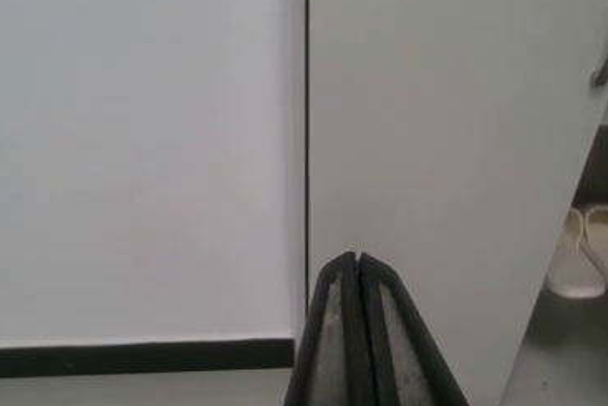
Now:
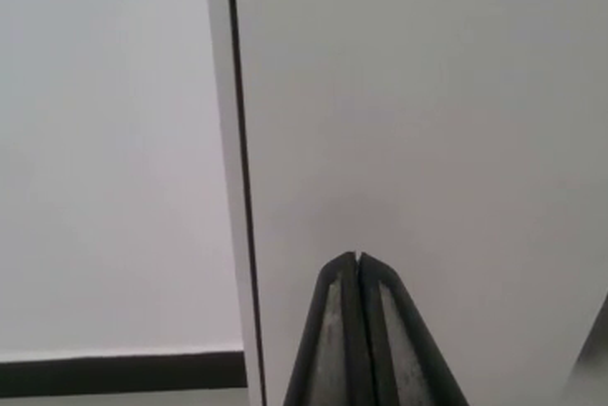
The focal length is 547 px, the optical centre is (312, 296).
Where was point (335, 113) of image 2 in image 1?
[374, 191]
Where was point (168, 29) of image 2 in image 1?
[240, 102]
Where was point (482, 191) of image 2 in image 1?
[459, 233]
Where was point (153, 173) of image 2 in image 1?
[220, 201]
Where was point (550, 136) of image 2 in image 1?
[499, 203]
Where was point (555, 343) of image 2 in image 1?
[510, 328]
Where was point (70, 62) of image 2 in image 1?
[168, 124]
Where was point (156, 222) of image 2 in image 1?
[219, 238]
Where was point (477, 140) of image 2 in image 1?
[456, 205]
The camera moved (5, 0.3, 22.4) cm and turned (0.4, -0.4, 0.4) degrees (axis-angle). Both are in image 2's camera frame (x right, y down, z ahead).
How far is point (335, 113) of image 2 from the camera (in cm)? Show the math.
In image 1: (374, 191)
Lens distortion: small
Without the rotation = (374, 191) rotated by (-0.4, 0.4, -0.4) degrees = (377, 194)
Parallax in y = 194 − 113 = 81 px
Pixels from centre = 194 − 296 = -102 px
Depth = (focal length × move down − pixels from centre × move ahead) ÷ parallax = (547 × 0.3 − (-102) × 22.4) ÷ 81 = (164.1 − (-2284.8)) ÷ 81 = 2448.9 ÷ 81 = 30.2 cm
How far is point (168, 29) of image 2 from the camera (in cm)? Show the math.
In image 1: (240, 102)
Lens distortion: small
Without the rotation = (240, 102) rotated by (-0.4, 0.4, -0.4) degrees = (243, 107)
Parallax in y = 107 − 29 = 78 px
Pixels from centre = 107 − 296 = -189 px
Depth = (focal length × move down − pixels from centre × move ahead) ÷ parallax = (547 × 0.3 − (-189) × 22.4) ÷ 78 = (164.1 − (-4233.6)) ÷ 78 = 4397.7 ÷ 78 = 56.4 cm
